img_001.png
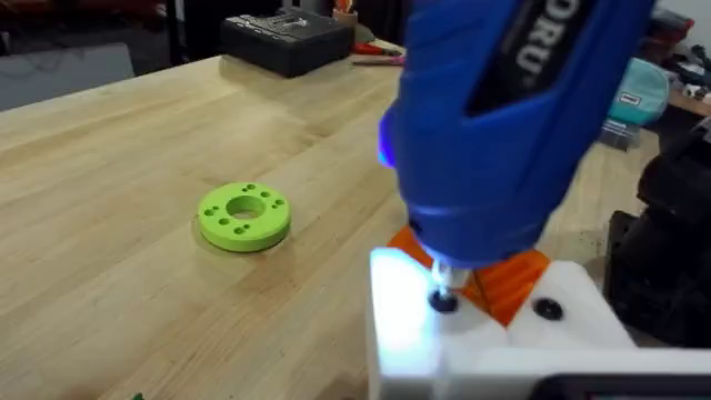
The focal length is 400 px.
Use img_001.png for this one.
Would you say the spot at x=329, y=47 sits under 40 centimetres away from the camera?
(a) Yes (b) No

b

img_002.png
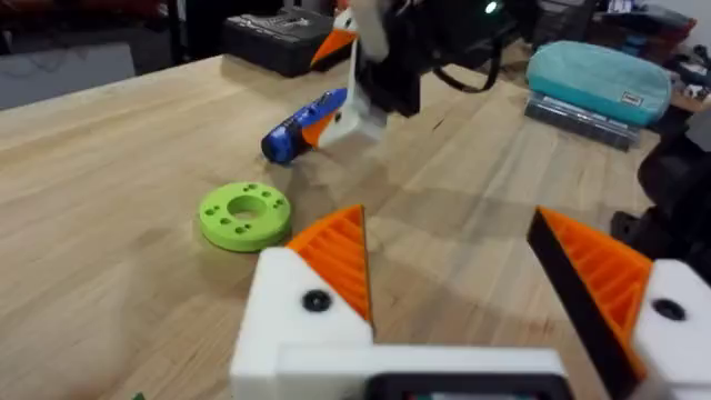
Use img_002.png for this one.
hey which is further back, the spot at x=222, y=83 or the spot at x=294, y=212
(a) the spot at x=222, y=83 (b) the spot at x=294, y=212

a

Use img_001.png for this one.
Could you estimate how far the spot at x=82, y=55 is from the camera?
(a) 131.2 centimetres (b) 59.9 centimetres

a

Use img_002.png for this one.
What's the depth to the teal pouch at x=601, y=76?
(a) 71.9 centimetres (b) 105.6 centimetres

a

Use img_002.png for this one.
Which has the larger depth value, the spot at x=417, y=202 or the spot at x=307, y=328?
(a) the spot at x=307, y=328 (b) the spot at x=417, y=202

b

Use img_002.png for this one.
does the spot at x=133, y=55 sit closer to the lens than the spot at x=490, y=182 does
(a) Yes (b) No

b

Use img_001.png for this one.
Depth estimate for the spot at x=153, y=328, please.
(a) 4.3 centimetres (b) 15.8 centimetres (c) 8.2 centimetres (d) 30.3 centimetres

d

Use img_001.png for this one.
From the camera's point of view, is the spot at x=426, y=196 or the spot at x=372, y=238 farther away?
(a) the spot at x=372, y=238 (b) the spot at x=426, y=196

a

